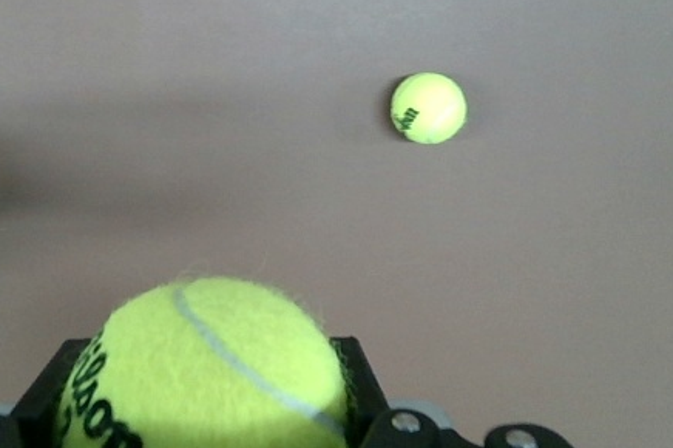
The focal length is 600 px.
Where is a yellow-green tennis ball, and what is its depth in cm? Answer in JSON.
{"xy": [204, 402], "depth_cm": 10.9}
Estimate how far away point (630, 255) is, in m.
0.627
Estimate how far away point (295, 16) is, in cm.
58.8
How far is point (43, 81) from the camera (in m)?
0.601
